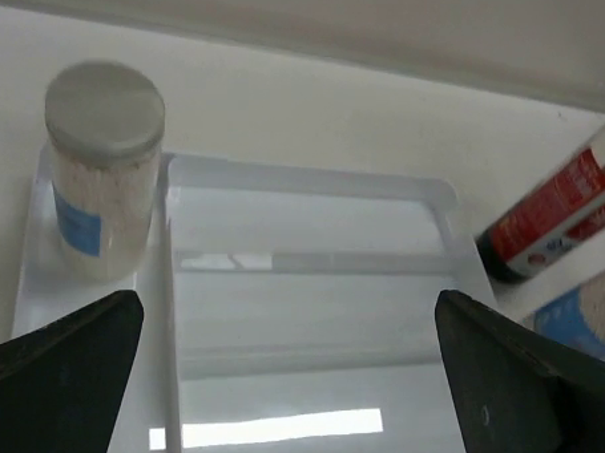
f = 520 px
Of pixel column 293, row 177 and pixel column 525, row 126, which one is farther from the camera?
pixel column 525, row 126
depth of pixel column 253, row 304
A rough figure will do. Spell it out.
sixteen inches
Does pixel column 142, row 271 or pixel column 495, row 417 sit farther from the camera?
pixel column 142, row 271
